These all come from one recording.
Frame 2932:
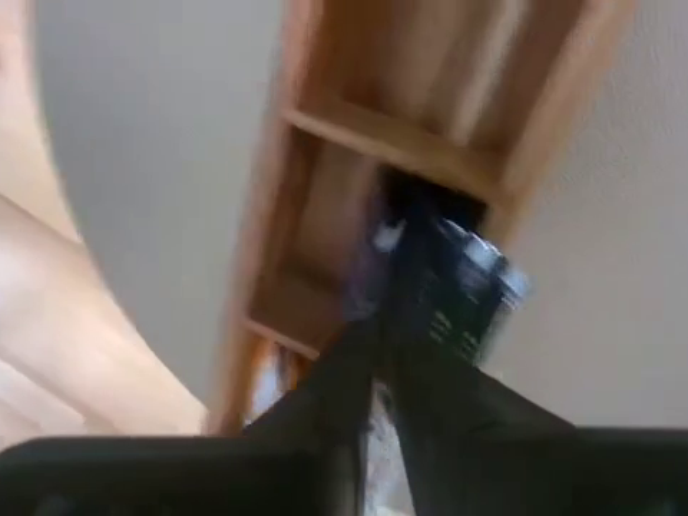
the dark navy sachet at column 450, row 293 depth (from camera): 11.9 cm.
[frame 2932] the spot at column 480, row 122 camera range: 15.9 cm.
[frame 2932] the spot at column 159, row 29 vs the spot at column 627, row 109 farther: The spot at column 159, row 29.
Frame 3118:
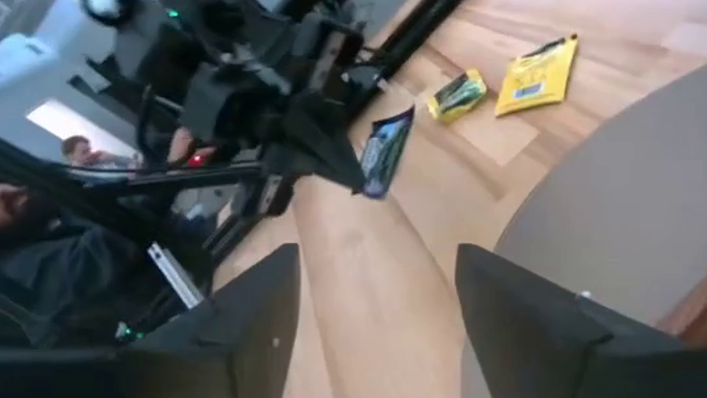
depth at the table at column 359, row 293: 41.2 cm.
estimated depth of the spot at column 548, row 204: 31.1 cm.
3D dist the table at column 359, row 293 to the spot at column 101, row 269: 60.5 cm.
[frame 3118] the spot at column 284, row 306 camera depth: 8.6 cm.
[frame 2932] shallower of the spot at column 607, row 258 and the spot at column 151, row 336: The spot at column 607, row 258.
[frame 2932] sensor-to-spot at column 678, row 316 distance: 17.0 cm.
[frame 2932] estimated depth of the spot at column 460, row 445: 6.5 cm.
